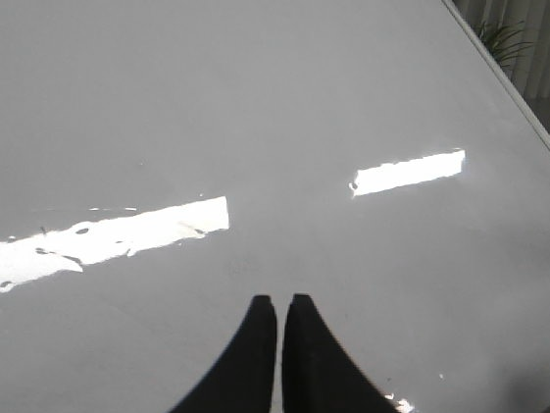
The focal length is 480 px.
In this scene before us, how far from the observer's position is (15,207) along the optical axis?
0.855 ft

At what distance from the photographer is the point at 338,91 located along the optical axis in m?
0.43

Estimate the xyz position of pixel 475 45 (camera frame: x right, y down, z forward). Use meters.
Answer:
(0.243, -0.195, 0.582)

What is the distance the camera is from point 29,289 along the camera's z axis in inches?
9.76

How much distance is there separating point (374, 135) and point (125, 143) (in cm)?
21.6

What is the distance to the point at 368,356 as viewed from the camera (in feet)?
1.05

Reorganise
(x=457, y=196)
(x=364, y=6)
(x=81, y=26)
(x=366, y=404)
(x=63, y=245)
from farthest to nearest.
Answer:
(x=364, y=6) → (x=457, y=196) → (x=81, y=26) → (x=63, y=245) → (x=366, y=404)

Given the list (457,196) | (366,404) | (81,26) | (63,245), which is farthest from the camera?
(457,196)

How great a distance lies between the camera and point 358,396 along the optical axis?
7.4 centimetres

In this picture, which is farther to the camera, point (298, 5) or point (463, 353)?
point (298, 5)

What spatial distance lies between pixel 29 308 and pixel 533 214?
1.437ft

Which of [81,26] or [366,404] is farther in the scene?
[81,26]

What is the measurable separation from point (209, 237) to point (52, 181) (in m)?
0.10

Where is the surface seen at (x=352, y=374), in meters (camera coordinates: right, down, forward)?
(0.013, 0.028, 0.081)

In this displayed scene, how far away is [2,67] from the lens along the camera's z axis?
0.950 feet

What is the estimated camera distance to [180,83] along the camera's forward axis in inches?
13.68

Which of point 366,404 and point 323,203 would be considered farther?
point 323,203

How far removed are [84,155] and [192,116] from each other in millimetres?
81

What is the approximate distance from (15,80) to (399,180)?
291 mm

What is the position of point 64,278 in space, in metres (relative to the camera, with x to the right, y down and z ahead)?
(-0.110, 0.037, 0.257)

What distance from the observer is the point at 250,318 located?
9.9 centimetres

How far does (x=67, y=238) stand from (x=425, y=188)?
0.952 ft

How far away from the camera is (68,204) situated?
0.27m
